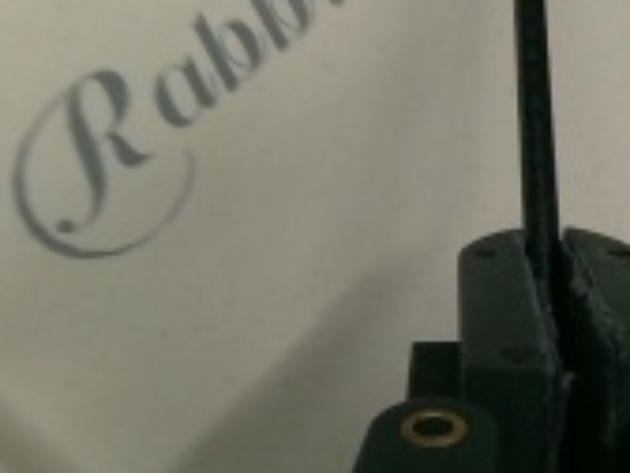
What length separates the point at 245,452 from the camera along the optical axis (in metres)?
0.133

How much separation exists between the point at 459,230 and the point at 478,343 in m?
0.074

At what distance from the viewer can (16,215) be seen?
0.495 feet

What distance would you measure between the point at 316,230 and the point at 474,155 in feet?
0.113

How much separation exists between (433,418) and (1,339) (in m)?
0.092

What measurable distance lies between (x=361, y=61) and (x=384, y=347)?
6.0 cm

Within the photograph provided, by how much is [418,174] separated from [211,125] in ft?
0.130

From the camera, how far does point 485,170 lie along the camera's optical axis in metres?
0.156

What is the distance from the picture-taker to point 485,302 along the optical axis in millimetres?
85

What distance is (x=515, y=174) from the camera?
0.155 metres

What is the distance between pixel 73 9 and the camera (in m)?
0.170

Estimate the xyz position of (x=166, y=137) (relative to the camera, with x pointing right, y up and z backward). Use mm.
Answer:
(-26, 18, -158)

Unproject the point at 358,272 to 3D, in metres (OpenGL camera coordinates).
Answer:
(0.008, -0.006, -0.146)

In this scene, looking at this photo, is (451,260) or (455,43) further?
(455,43)

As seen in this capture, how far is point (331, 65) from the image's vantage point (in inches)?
6.53

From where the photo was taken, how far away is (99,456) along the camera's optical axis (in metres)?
0.133

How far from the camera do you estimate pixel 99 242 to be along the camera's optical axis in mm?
149

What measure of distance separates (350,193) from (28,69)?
0.064m

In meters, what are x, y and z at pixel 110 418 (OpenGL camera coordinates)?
(-0.031, -0.029, -0.135)

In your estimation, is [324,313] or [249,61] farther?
[249,61]
